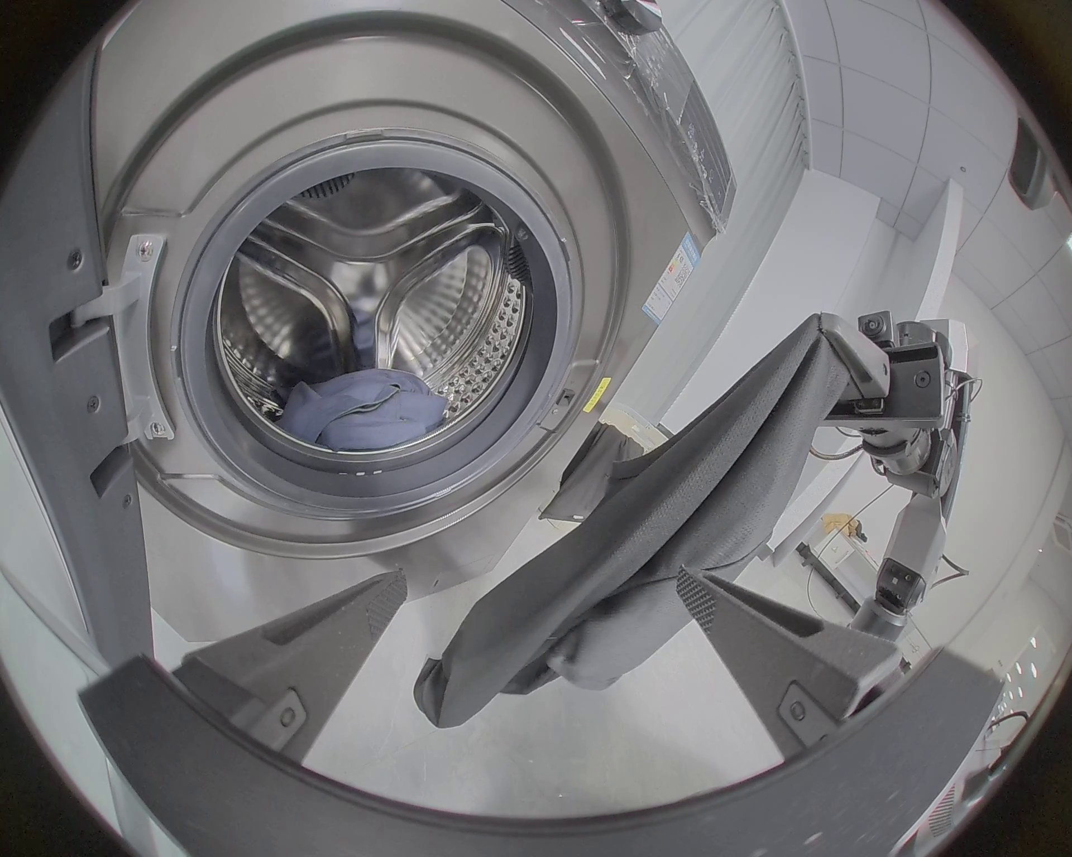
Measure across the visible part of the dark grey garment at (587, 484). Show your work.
Real size ≈ 25.4 cm
Endpoints: (563, 520), (622, 433)
Size in pixels = √((622 - 563)² + (520 - 433)²) = 105 px
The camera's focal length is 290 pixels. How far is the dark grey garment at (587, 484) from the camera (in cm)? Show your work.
Distance = focal length · real size / size in pixels = 290 · 25.4 / 105 = 70.2 cm
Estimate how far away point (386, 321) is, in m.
0.417
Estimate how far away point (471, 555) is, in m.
0.469
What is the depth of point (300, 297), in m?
0.326
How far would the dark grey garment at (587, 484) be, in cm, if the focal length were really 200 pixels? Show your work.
Distance = focal length · real size / size in pixels = 200 · 25.4 / 105 = 48.4 cm
